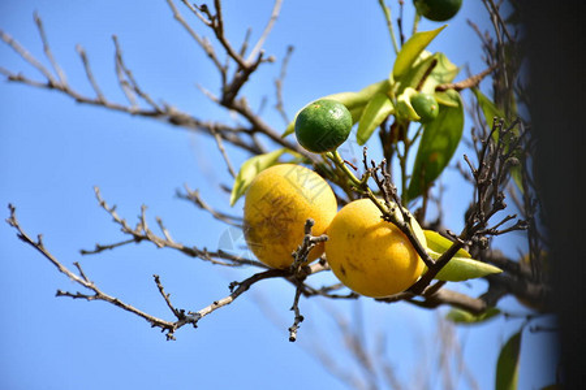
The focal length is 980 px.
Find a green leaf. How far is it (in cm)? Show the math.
Position in the image: (436, 147)
Endpoints: (410, 199), (459, 94)
Apparent size = √((459 - 410)² + (199 - 94)²) = 116 px
Actual size ≈ 8.7 cm
Distance = focal length × actual size / apparent size = 980 × 8.7 / 116 = 73.5 cm
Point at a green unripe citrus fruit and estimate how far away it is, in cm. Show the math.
Position in the image: (323, 125)
Endpoints: (300, 142), (347, 109)
Apparent size = √((347 - 300)² + (142 - 109)²) = 57 px
Actual size ≈ 3.4 cm
Distance = focal length × actual size / apparent size = 980 × 3.4 / 57 = 58.5 cm
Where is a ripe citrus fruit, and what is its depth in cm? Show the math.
Position in the image: (285, 212)
Endpoints: (261, 260), (309, 169)
Apparent size = √((309 - 261)² + (260 - 169)²) = 103 px
Actual size ≈ 6.8 cm
Distance = focal length × actual size / apparent size = 980 × 6.8 / 103 = 64.7 cm
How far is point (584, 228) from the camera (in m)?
0.422
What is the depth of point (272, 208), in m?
0.650
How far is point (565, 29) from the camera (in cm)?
46.2
